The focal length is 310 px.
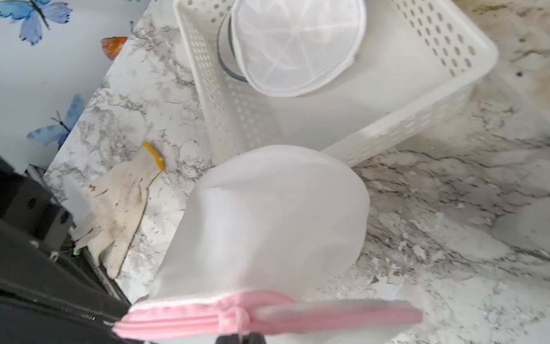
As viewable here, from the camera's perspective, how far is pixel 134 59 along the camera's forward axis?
0.585 m

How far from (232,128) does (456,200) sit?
261mm

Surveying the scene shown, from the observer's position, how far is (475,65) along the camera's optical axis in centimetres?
26.9

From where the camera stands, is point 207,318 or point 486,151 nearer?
point 207,318

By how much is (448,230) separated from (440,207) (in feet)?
0.067

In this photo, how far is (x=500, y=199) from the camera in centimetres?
30.4

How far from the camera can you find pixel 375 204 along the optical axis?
0.339 m

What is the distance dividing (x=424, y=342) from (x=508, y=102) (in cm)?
22.3

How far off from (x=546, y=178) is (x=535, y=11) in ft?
0.499

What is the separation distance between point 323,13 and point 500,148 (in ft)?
0.729

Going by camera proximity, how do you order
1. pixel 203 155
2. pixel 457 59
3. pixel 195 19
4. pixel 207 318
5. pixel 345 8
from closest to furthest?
1. pixel 207 318
2. pixel 457 59
3. pixel 345 8
4. pixel 203 155
5. pixel 195 19

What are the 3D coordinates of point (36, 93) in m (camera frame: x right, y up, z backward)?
(-0.501, 0.154, -0.583)

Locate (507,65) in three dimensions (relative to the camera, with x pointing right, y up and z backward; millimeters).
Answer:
(215, 93, -328)

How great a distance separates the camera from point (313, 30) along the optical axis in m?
0.386

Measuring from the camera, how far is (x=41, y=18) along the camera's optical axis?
54.6 cm

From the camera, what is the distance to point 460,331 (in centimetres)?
28.2

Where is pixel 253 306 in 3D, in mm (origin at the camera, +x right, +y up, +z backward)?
(-7, -39, -94)

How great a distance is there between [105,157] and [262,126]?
1.031 feet

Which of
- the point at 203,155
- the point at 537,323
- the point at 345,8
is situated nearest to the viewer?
the point at 537,323

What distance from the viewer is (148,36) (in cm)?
59.1

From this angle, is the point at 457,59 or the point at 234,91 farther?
the point at 234,91

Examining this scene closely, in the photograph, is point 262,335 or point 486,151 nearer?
point 262,335

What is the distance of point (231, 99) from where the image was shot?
1.469 ft
